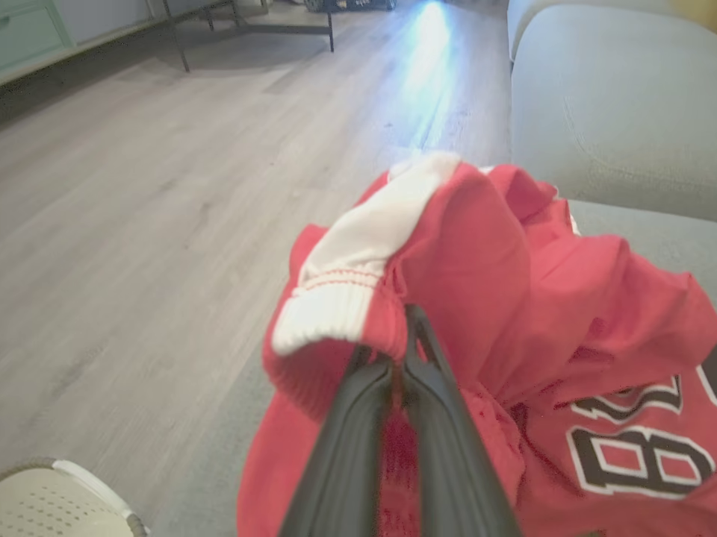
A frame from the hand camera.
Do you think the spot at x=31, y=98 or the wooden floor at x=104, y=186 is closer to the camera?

wooden floor at x=104, y=186

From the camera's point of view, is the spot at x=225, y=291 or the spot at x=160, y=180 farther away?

spot at x=160, y=180

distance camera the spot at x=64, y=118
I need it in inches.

57.2

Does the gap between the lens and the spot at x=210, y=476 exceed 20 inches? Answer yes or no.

no

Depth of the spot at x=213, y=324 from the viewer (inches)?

28.5

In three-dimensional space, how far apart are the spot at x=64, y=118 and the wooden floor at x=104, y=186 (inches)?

24.3

